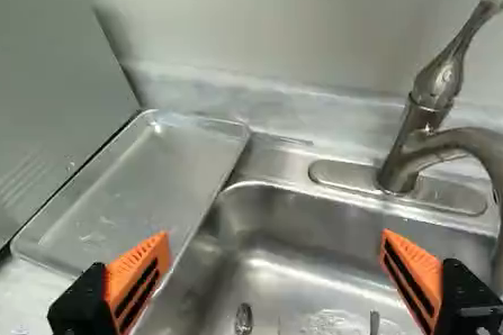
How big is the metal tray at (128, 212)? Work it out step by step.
Real size ≈ 32.9 cm
Endpoints: (68, 273), (221, 120)
Size in the image = √((221 - 68)² + (273 - 120)²) = 216 px
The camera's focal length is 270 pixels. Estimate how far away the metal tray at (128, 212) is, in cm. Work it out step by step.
Depth = focal length · real size / size in the image = 270 · 32.9 / 216 = 41.1 cm
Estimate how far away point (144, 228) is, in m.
0.388
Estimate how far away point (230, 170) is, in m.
0.427
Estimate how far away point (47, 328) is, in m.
0.309
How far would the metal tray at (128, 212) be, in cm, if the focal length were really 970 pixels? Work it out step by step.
Depth = focal length · real size / size in the image = 970 · 32.9 / 216 = 147.7 cm
